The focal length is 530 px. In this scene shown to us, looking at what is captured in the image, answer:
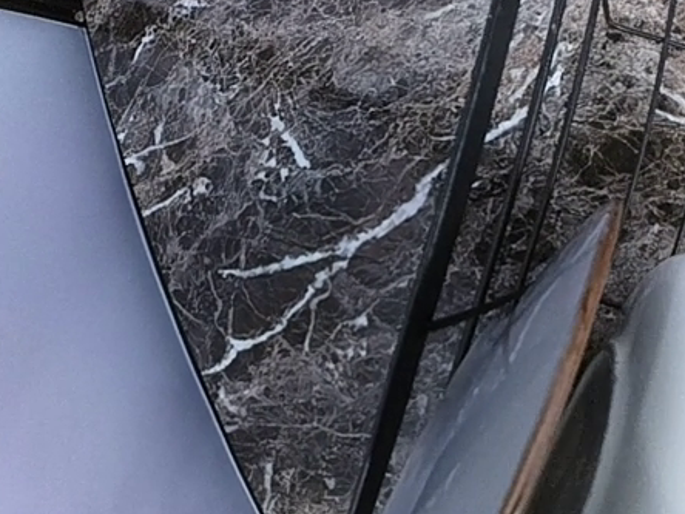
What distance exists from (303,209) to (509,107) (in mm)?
125

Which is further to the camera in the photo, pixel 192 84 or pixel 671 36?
pixel 192 84

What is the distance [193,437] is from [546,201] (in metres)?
0.30

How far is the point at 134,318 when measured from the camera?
383 mm

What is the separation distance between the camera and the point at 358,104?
273mm

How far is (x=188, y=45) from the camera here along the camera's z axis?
0.33 m

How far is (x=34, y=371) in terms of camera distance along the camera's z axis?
0.965ft

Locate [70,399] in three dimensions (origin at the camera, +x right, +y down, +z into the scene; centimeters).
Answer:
(-18.0, 9.1, 30.8)

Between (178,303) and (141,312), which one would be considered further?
(141,312)

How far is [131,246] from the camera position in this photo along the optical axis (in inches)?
16.06

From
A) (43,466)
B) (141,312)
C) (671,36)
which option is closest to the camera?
(671,36)

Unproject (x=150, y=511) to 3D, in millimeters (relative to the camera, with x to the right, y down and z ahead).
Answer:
(-133, 172, 317)

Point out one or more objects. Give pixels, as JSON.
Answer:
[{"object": "black wire dish rack", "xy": [443, 221]}]

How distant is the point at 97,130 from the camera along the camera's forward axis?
1.388 ft

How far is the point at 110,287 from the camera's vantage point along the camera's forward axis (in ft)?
1.23

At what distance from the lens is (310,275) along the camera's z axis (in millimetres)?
295

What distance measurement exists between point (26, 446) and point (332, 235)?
8.85 inches

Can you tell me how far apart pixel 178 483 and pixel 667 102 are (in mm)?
384
